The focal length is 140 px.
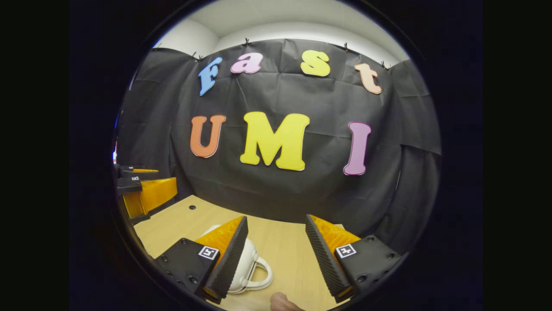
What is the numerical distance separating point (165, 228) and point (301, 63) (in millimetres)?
1307

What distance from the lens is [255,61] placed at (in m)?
0.667

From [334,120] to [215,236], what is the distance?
0.741 meters

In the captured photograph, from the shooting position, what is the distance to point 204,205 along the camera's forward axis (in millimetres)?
859

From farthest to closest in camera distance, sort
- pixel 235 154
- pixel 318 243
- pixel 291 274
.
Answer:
pixel 235 154 → pixel 291 274 → pixel 318 243

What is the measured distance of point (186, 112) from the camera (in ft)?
2.819

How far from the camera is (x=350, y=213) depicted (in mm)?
711

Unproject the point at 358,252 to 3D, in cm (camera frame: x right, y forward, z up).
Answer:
(5.7, 6.7, -6.5)

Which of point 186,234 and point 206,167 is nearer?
point 186,234

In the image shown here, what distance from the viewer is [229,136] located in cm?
78.7

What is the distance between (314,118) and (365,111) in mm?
314

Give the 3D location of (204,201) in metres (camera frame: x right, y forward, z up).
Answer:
(-0.506, 0.909, -0.273)

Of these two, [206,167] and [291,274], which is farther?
[206,167]

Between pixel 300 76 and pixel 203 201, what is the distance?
3.692ft

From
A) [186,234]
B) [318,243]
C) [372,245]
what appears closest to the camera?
[372,245]

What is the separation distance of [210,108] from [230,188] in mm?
604

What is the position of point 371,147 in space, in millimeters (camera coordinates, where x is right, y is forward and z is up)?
(532, 633, 130)

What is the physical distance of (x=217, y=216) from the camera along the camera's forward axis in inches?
29.73

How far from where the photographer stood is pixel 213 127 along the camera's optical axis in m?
0.807

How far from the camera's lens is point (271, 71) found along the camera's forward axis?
663 millimetres

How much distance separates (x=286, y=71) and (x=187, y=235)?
1136 millimetres

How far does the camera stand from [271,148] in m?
0.729

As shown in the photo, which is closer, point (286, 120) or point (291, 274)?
point (291, 274)
